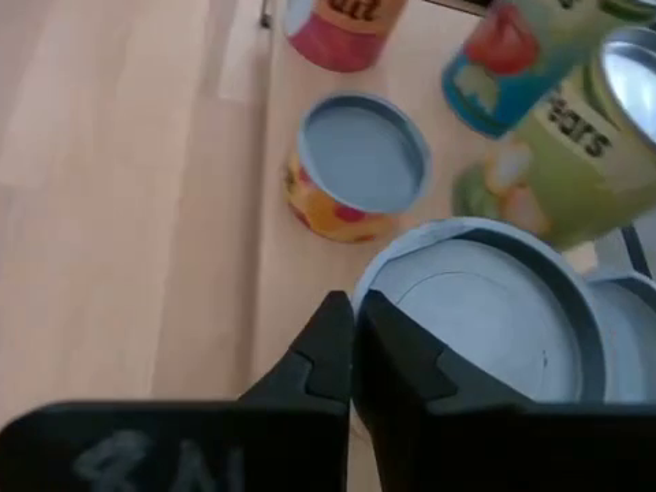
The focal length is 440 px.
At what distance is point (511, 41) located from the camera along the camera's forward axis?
228mm

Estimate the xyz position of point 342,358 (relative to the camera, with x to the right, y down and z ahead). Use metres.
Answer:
(0.002, 0.018, 0.072)

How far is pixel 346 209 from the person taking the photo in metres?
0.19

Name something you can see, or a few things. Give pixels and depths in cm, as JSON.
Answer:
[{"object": "grey-topped can", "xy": [386, 279], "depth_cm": 11.0}]

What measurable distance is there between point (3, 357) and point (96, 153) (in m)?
0.11

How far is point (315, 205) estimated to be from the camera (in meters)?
0.20

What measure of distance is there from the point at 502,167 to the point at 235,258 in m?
0.14

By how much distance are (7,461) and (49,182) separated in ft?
0.76

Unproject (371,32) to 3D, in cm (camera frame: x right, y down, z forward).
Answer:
(2.3, -11.3, 23.4)

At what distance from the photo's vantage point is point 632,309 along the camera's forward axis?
0.19 m

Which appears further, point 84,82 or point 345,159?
point 84,82

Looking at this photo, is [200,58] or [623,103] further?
[200,58]

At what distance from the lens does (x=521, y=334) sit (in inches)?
4.47

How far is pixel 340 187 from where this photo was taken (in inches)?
7.48

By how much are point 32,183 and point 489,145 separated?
25.7 centimetres

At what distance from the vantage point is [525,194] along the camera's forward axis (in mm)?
199

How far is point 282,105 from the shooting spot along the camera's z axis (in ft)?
0.76

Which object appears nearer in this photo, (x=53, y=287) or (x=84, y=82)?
(x=53, y=287)
